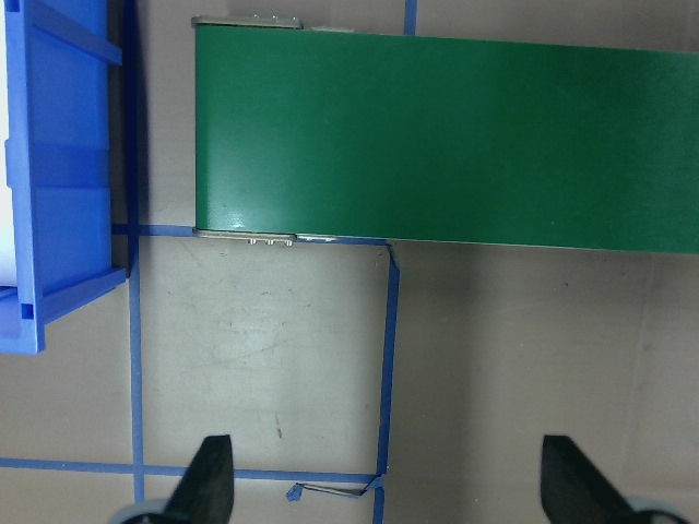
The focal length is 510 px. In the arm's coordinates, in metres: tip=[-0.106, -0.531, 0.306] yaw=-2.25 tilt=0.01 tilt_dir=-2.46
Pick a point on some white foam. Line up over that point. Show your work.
White foam: pixel (6, 275)
Spot straight below the gripper: (364, 286)
Offset right in the picture: about -0.311 m
Offset up in the picture: about 0.022 m
Picture right, in the arm's axes = (cos(yaw), sin(yaw)) = (cos(-2.25), sin(-2.25)) = (-0.628, -0.778)
Picture up, in the arm's axes = (-sin(yaw), cos(yaw)) = (0.778, -0.628)
Move = offset right * picture right + offset up * picture up = -0.311 * (-0.628, -0.778) + 0.022 * (0.778, -0.628) = (0.212, 0.228) m
Target = tip + move = (-0.106, -0.531) + (0.212, 0.228) = (0.106, -0.303) m
Distance to move = sqrt(0.212^2 + 0.228^2) = 0.311 m
Lined up already (within 0.02 m)? 0.311 >= 0.02, so no
